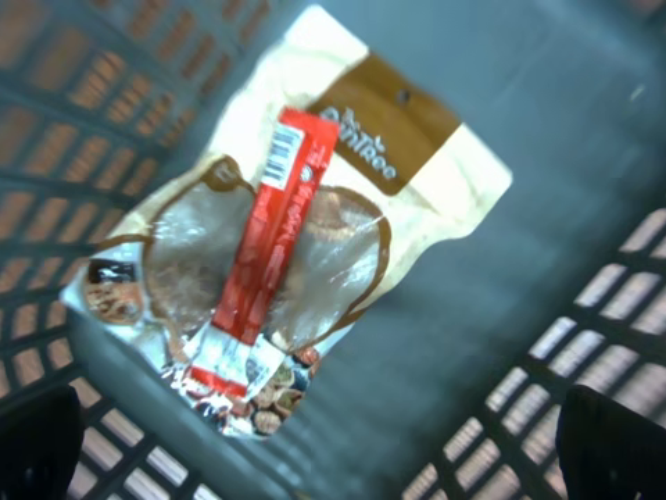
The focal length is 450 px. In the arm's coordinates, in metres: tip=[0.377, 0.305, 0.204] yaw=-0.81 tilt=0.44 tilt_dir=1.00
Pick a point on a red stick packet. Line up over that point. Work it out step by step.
Red stick packet: pixel (305, 134)
Going straight down, the gripper lands at: (341, 304)
Error right in the image ≈ -0.019 m
Error up in the image ≈ 0.091 m
Image right, in the arm's axes = (cos(yaw), sin(yaw)) = (cos(-0.81), sin(-0.81)) = (0.689, -0.724)
Image up, in the arm's axes = (-sin(yaw), cos(yaw)) = (0.724, 0.689)
Move = error right * image right + error up * image up = -0.019 * (0.689, -0.724) + 0.091 * (0.724, 0.689) = (0.053, 0.076) m
Goal = tip + move = (0.377, 0.305) + (0.053, 0.076) = (0.430, 0.381) m
Length of the move = sqrt(0.053^2 + 0.076^2) = 0.093 m
Lined up before moving (within 0.02 m)? 0.093 >= 0.02, so no
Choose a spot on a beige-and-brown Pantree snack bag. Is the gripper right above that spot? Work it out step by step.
Beige-and-brown Pantree snack bag: pixel (416, 179)
Going straight down, the gripper lands at: (341, 304)
Error right in the image ≈ 0.040 m
Error up in the image ≈ 0.070 m
Image right, in the arm's axes = (cos(yaw), sin(yaw)) = (cos(-0.81), sin(-0.81)) = (0.689, -0.724)
Image up, in the arm's axes = (-sin(yaw), cos(yaw)) = (0.724, 0.689)
Move = error right * image right + error up * image up = 0.040 * (0.689, -0.724) + 0.070 * (0.724, 0.689) = (0.078, 0.019) m
Goal = tip + move = (0.377, 0.305) + (0.078, 0.019) = (0.455, 0.324) m
Length of the move = sqrt(0.078^2 + 0.019^2) = 0.080 m
Lined up (within 0.02 m)? 0.080 >= 0.02, so no
